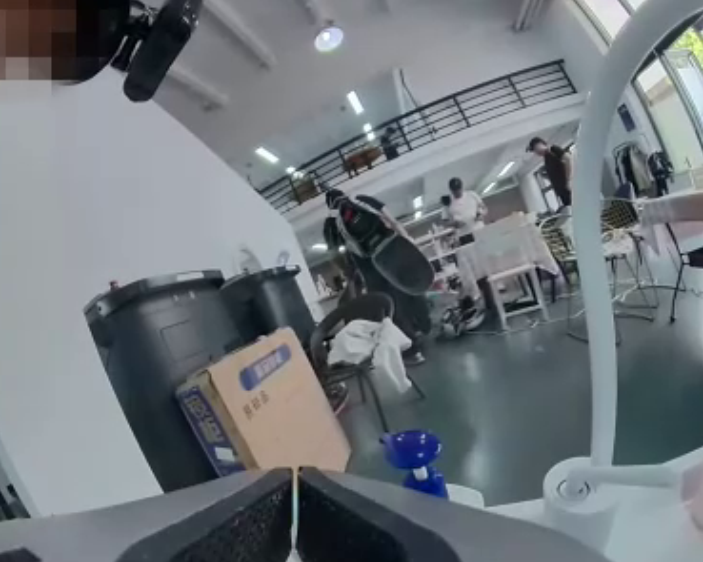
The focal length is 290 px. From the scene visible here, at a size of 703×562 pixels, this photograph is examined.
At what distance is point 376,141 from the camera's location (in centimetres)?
574.4

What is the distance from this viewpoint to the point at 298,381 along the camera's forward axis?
1.07 metres

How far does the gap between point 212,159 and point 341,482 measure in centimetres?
339.8

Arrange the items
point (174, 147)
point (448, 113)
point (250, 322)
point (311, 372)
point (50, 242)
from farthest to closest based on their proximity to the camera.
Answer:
point (448, 113)
point (174, 147)
point (250, 322)
point (311, 372)
point (50, 242)

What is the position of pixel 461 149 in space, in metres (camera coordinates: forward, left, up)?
(5.161, -2.035, 2.396)

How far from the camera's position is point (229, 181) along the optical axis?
3.00 meters

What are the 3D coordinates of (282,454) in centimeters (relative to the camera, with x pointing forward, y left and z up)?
(76.5, 19.7, -53.1)

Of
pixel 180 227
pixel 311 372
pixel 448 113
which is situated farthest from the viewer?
pixel 448 113

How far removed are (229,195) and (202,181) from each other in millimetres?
425

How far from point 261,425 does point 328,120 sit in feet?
20.86

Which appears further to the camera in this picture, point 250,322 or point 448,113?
point 448,113

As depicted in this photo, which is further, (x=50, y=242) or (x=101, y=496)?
(x=50, y=242)

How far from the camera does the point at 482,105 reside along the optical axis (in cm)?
512.9

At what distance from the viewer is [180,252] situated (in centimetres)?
179.3

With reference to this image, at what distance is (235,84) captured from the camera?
515.6 centimetres

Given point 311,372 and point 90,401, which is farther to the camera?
point 311,372

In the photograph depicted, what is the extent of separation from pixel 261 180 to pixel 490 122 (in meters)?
4.78

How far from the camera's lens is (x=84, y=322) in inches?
16.67

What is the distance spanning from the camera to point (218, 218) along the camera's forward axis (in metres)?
2.46

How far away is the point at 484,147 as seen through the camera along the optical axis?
16.619 feet

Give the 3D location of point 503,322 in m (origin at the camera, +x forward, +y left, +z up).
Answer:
(2.279, -1.248, -0.307)

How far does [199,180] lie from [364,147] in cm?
412.9

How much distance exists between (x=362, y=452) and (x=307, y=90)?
6367 millimetres
